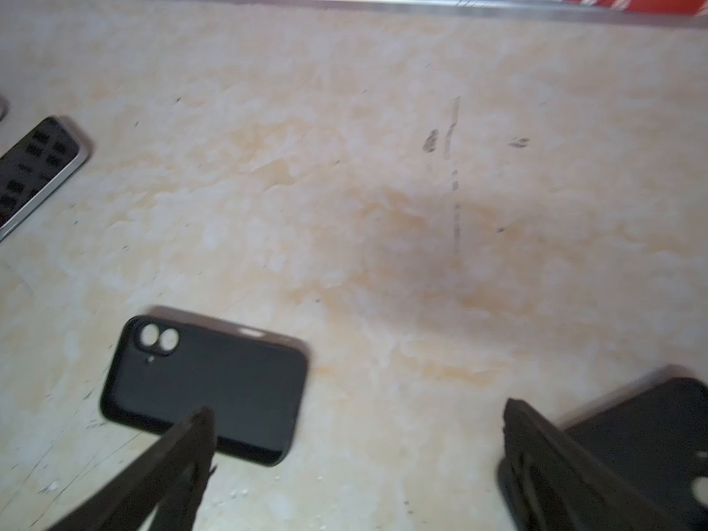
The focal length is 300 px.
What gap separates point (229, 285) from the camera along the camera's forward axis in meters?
0.25

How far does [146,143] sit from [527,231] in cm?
36.3

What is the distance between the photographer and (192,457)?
0.281 feet

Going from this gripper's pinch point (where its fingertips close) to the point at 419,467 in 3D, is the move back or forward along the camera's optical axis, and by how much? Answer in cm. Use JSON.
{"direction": "forward", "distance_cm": 10.6}

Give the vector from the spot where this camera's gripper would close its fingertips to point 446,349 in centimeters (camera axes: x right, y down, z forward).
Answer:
(6.7, 0.9, 12.3)

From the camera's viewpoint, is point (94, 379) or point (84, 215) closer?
point (94, 379)

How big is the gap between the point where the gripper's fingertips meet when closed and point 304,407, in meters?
0.14

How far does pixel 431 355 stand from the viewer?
21.8cm

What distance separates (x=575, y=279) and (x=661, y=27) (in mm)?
263

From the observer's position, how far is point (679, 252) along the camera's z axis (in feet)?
0.71

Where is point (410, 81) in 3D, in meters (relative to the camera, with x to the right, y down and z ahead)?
(0.055, -0.167, 0.283)

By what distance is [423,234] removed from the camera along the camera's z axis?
0.791 feet

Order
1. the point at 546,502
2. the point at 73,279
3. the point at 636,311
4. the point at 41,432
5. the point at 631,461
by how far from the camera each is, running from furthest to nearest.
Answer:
the point at 73,279 → the point at 41,432 → the point at 636,311 → the point at 631,461 → the point at 546,502

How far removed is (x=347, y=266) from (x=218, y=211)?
0.13 meters

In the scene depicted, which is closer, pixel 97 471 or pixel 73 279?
pixel 97 471

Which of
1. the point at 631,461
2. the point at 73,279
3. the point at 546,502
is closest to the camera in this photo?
the point at 546,502

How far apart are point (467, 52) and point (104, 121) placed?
37.7 cm

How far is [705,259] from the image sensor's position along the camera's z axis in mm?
215

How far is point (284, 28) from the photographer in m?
0.32

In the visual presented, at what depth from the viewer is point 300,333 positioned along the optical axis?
0.765 ft

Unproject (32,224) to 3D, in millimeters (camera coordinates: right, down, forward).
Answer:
(-304, -37, 286)

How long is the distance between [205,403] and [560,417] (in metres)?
0.25

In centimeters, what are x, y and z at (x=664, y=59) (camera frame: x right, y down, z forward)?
(28.7, -17.8, 26.2)

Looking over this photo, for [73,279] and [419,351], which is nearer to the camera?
[419,351]

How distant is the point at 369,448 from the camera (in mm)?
208

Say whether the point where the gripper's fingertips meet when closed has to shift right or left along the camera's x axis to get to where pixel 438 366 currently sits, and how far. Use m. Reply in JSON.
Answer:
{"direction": "right", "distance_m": 0.061}

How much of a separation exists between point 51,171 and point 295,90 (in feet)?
0.81
